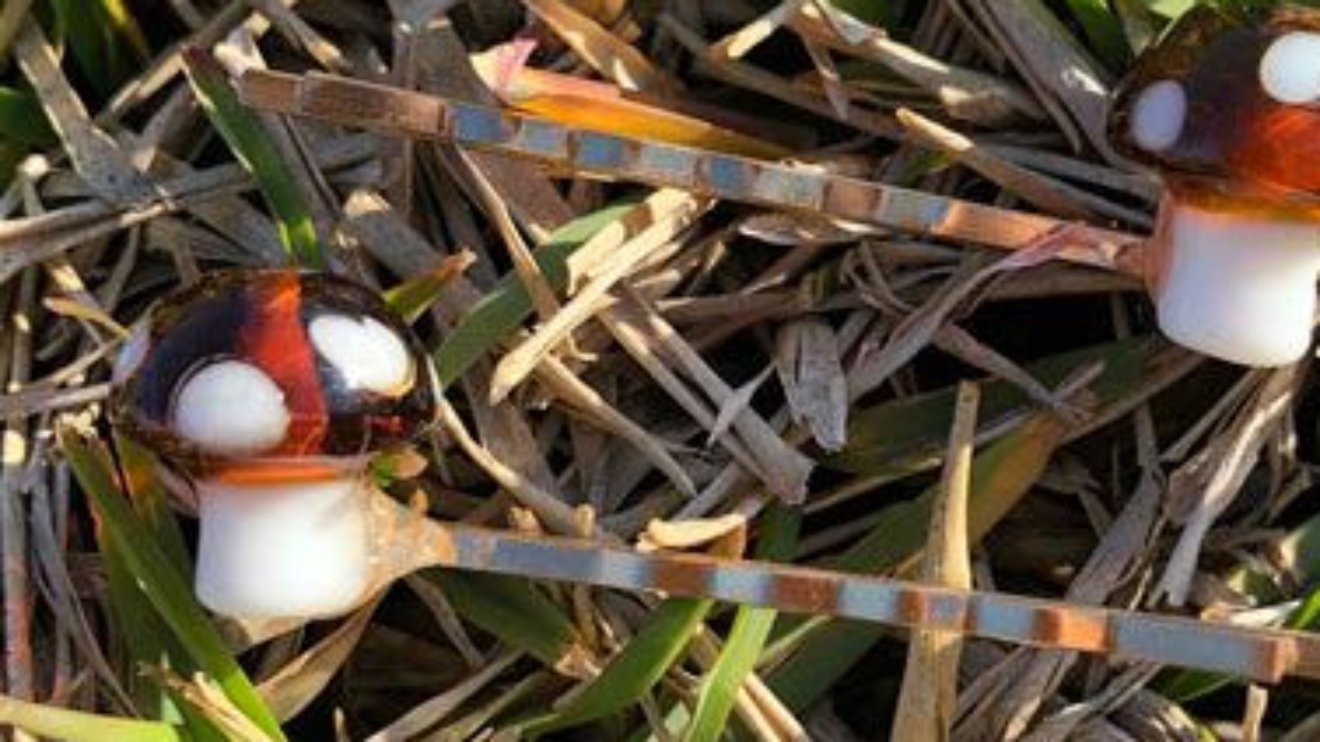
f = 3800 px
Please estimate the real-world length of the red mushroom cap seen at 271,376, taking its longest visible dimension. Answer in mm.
approximately 15 millimeters

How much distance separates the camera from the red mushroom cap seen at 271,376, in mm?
approximately 180 millimeters

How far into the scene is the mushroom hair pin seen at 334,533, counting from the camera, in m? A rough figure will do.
approximately 0.19 meters

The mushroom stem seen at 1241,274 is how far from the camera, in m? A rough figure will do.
approximately 0.18 meters

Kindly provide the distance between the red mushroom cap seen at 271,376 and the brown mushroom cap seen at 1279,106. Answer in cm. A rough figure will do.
approximately 5 centimeters

